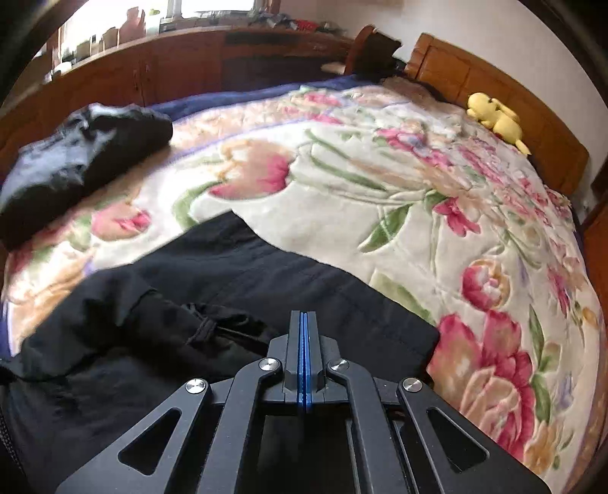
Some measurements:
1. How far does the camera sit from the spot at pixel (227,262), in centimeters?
20.7 cm
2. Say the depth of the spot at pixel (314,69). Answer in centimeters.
115.5 cm
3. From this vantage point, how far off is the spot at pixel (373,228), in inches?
10.9 in
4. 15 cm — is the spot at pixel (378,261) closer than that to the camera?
no
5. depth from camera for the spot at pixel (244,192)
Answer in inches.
10.9 in
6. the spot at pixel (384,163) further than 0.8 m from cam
no
